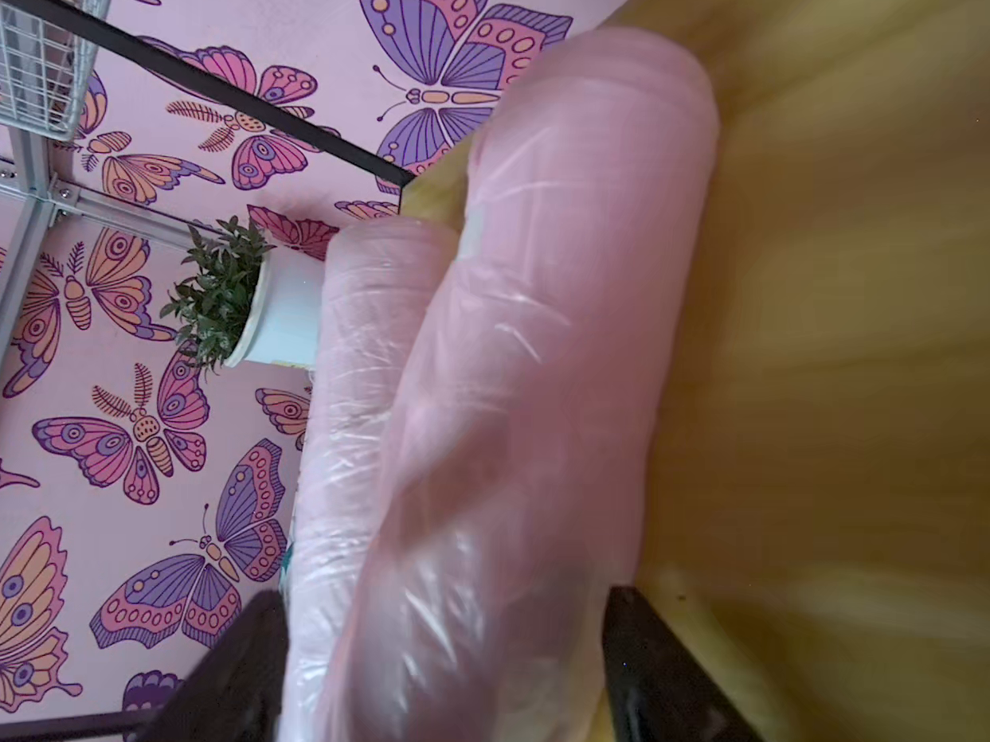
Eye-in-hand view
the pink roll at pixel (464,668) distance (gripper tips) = 14 mm
